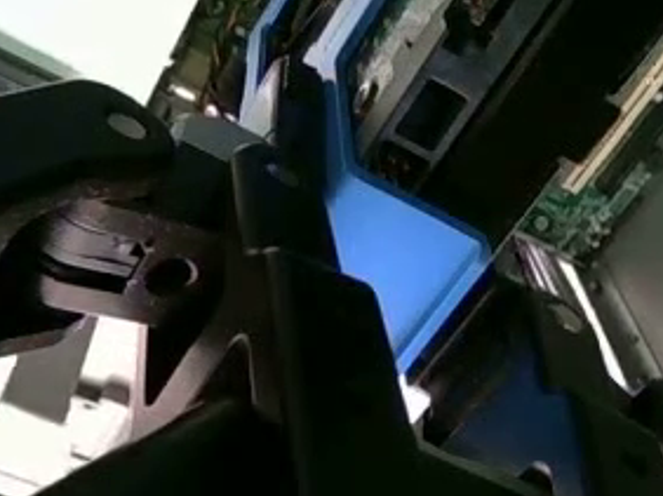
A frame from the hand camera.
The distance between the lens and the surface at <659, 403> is 124 mm.
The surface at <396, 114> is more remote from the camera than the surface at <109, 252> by 27 mm.
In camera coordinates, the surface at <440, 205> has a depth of 136 mm.
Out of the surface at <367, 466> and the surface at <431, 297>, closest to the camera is the surface at <367, 466>.
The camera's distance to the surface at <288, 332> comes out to 87 mm.
